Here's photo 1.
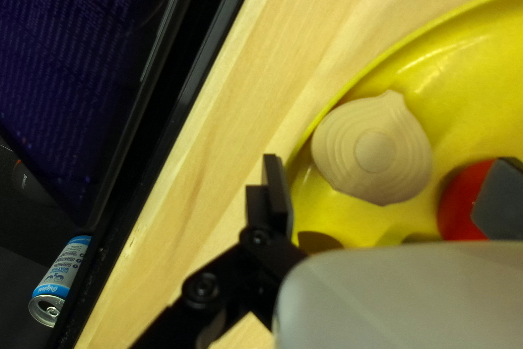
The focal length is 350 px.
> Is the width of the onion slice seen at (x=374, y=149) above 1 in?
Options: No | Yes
Yes
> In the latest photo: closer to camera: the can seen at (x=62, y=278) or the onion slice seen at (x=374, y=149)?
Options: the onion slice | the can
the onion slice
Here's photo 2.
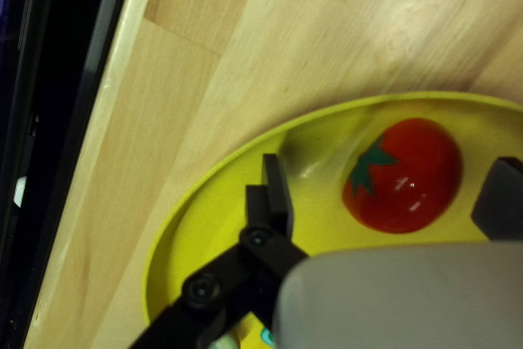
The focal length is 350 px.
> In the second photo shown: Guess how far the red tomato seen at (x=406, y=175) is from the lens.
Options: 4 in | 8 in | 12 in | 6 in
6 in
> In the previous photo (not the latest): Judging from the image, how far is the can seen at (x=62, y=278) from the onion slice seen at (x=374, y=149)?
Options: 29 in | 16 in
16 in
